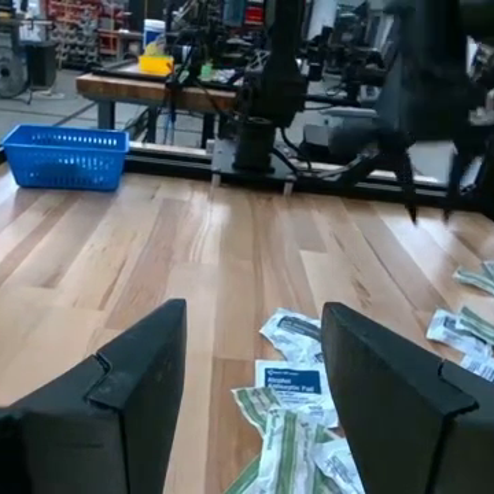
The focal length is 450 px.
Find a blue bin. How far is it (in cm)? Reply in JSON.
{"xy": [61, 157], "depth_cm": 55.7}
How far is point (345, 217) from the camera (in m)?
0.60
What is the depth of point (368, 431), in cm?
8.3
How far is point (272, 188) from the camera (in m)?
0.68
